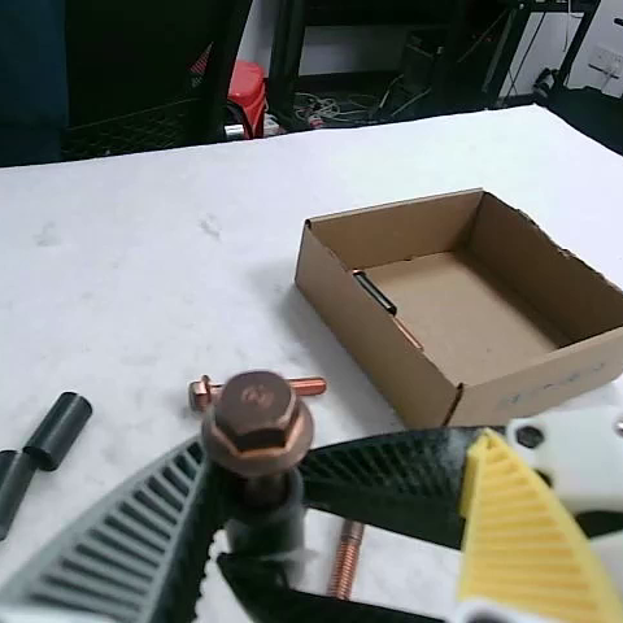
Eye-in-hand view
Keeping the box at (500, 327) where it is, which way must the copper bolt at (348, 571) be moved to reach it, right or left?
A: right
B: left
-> A: right
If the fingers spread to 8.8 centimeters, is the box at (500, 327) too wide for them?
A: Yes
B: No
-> A: Yes
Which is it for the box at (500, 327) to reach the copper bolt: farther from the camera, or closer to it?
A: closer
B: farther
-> A: closer
